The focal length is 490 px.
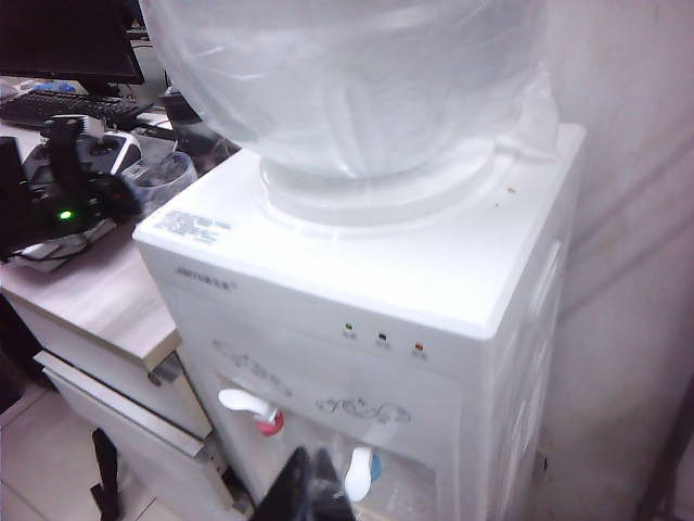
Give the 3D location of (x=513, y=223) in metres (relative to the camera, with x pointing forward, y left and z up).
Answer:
(0.334, -0.108, 0.024)

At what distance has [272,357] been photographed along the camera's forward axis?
0.388 m

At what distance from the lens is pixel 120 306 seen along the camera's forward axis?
0.657 metres

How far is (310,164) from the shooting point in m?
0.319

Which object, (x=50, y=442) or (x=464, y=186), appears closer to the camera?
(x=464, y=186)

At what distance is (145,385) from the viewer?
0.689m

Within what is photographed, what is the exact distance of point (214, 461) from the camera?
0.736 meters

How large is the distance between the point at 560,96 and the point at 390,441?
0.348 meters

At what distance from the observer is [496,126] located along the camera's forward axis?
0.324m

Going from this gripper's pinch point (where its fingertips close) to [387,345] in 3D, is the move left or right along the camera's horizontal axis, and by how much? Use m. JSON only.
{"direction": "right", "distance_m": 0.030}

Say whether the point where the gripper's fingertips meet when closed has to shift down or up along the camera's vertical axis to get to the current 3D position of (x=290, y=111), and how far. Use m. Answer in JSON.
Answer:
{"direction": "up", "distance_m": 0.120}

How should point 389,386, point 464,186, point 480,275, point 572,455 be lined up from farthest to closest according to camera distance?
1. point 572,455
2. point 464,186
3. point 389,386
4. point 480,275

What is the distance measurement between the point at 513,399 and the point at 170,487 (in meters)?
0.804

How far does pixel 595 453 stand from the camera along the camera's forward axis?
72.6 cm

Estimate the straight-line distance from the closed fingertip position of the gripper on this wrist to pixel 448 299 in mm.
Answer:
202

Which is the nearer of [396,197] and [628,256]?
[396,197]

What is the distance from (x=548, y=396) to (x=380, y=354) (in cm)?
49.5

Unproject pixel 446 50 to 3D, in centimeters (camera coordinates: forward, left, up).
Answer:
(26.2, -4.9, 11.0)

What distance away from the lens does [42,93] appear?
117.8 cm

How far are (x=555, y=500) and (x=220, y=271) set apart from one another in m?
0.780

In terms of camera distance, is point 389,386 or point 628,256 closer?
point 389,386

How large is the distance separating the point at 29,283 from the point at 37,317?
7.0cm

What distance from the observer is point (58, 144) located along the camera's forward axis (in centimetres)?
52.5

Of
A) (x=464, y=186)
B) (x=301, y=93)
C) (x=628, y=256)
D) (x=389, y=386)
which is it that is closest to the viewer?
(x=301, y=93)

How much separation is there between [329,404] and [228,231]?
6.06 inches

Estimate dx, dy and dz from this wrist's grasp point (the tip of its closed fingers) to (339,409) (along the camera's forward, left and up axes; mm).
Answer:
(283, 1, -79)

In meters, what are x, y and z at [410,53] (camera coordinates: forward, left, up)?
(0.257, -0.030, 0.107)
